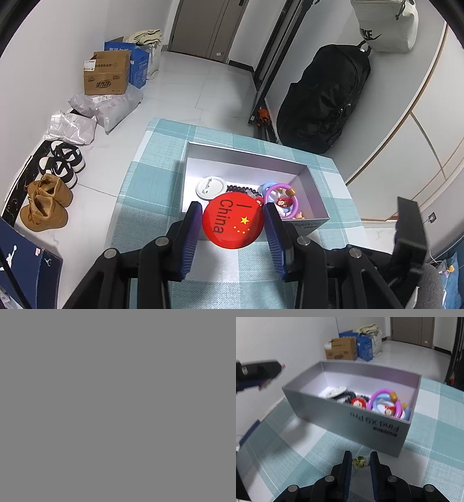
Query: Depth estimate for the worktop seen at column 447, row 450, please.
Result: 11.4 cm.
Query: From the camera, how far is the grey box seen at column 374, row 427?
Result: 11.1 cm.
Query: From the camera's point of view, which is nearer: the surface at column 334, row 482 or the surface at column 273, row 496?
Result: The surface at column 334, row 482.
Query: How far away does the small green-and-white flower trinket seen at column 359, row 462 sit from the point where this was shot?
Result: 10.9 cm.
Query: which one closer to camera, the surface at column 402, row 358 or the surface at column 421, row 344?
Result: The surface at column 402, row 358.
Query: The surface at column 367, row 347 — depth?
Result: 120.0 cm.
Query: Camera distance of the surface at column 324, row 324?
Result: 95.7 cm.
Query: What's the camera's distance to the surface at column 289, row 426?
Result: 19.0 cm.
